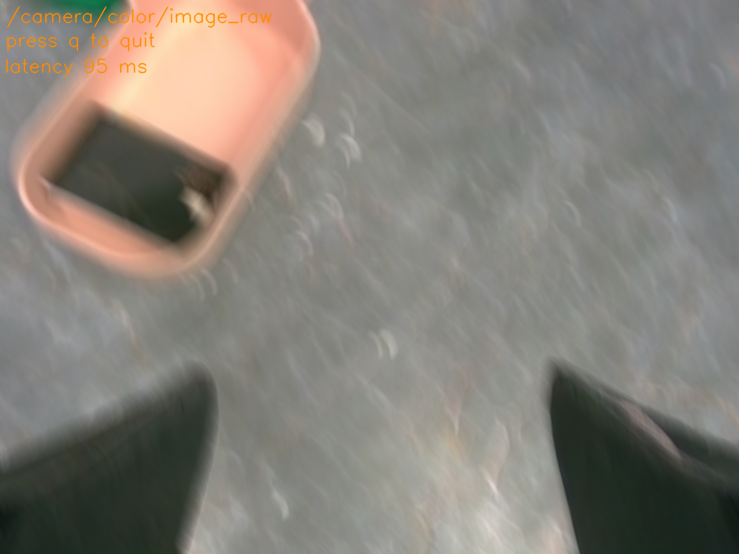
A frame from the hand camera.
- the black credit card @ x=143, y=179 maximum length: 8.4 cm
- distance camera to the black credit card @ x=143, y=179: 31.9 cm
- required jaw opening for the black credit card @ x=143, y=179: 5.4 cm
